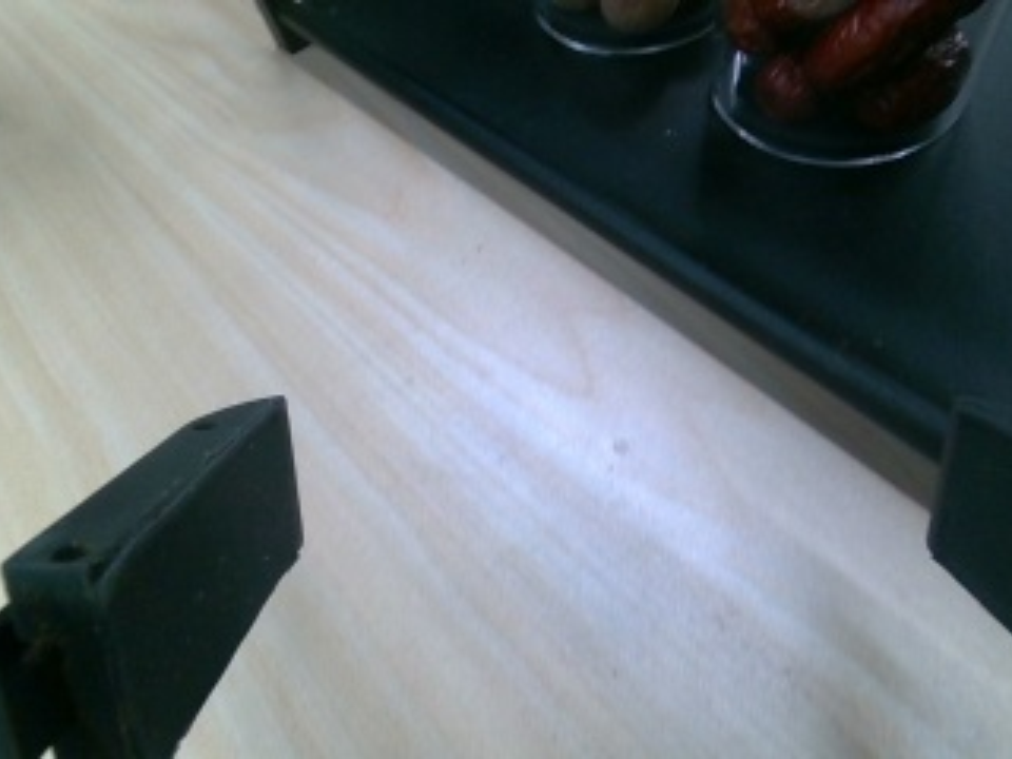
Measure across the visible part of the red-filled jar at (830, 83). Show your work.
Real size: about 6.0 cm
Opposite edges: (716, 83), (969, 83)
Apparent size = 969 - 716 = 253 px
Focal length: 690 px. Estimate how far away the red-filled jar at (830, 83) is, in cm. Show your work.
Distance from the camera = focal length * real size / apparent size = 690 * 6.0 / 253 = 16.4 cm
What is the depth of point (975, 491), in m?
0.082
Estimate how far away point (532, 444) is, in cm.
14.8
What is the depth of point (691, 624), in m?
0.125
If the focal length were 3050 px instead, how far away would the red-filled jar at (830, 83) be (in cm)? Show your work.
Distance from the camera = focal length * real size / apparent size = 3050 * 6.0 / 253 = 72.3 cm
